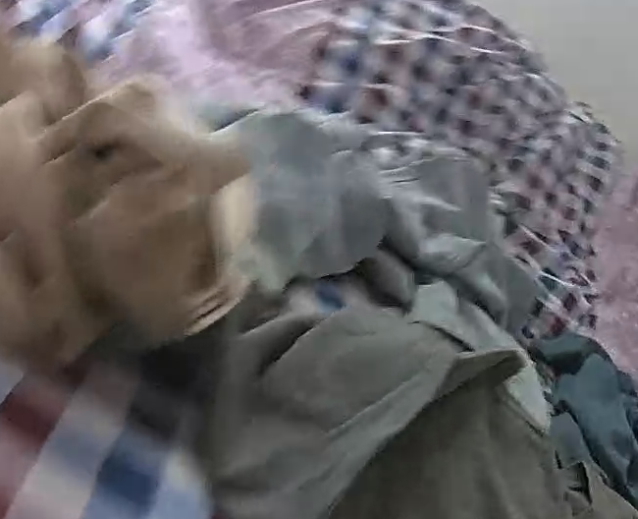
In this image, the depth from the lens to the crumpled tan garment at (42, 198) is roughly 24.6 centimetres.
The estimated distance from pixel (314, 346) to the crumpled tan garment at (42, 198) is 16.1 centimetres.
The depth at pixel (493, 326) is 59.4 centimetres.
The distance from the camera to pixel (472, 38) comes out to 89.8 centimetres.
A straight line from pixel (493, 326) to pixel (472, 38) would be 52.3 centimetres long.
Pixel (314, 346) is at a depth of 32.5 centimetres.
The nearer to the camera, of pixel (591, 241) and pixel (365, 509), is pixel (365, 509).
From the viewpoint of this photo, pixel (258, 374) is 30.4 centimetres away.
